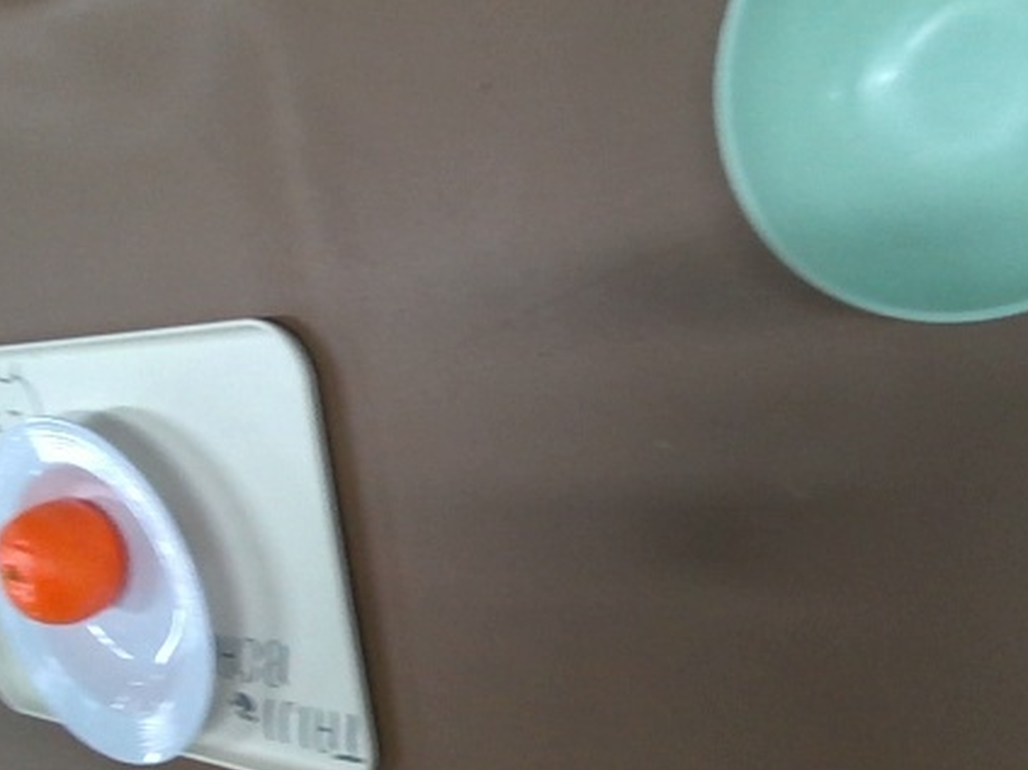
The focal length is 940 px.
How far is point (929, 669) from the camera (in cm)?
34.8
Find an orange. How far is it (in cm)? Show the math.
Pixel: (61, 562)
Endpoints: (34, 506), (89, 615)
Size in pixels = sqrt((89 - 34)^2 + (615 - 506)^2) = 122 px
Real size: about 7.1 cm
Depth = focal length * real size / size in pixels = 940 * 7.1 / 122 = 54.7 cm
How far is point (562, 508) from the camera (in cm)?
41.4
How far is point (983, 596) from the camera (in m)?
0.33
